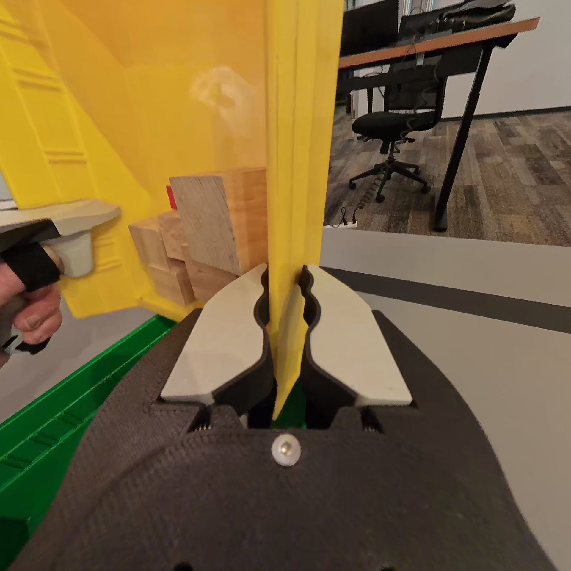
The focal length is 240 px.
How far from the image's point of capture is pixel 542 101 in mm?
2928

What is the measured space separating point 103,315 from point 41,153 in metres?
0.36

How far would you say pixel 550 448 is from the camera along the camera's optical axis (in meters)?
0.21

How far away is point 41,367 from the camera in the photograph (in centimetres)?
38.2

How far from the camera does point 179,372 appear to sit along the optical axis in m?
0.07

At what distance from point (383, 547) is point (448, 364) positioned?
307mm

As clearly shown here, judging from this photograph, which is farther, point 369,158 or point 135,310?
point 369,158

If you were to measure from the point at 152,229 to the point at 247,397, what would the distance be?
177mm

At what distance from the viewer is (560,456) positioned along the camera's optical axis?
8.30 inches

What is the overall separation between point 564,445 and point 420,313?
17.3 centimetres

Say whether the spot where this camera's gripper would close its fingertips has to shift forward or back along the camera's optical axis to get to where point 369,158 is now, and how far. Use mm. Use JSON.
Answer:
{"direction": "forward", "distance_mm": 2689}

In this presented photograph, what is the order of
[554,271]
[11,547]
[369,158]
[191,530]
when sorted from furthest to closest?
1. [369,158]
2. [554,271]
3. [11,547]
4. [191,530]

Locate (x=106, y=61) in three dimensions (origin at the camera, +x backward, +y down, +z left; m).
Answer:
(-0.181, -0.169, 0.136)

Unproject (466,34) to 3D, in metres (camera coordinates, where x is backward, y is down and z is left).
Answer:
(-0.943, -0.990, -0.714)

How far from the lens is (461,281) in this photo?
37.1cm

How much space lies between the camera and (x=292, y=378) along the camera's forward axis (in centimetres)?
15.8

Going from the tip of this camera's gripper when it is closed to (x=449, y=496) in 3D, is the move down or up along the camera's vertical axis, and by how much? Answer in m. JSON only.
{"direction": "down", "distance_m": 0.048}

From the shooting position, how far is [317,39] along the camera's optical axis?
0.310 feet

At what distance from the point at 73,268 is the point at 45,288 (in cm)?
2.9

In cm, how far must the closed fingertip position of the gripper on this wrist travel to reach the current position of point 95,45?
21.8

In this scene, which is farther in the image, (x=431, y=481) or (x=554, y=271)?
(x=554, y=271)

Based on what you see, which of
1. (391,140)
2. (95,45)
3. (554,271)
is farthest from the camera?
(391,140)

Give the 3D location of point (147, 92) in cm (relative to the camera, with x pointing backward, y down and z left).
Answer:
(-18.8, -15.2, 10.8)

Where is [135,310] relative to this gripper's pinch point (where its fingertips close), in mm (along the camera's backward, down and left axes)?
(-304, 56, 281)

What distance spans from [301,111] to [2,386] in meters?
0.56

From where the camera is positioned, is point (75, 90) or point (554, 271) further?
point (554, 271)

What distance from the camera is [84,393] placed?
245 millimetres
